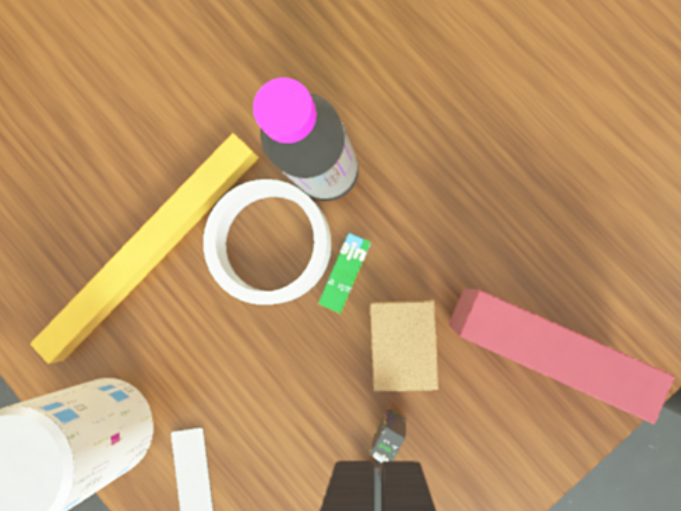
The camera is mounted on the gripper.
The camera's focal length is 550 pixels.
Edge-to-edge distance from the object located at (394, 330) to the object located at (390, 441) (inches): 0.7
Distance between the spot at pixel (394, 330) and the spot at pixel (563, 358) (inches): 4.8
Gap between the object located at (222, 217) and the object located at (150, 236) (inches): 0.4
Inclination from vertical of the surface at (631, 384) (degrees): 90
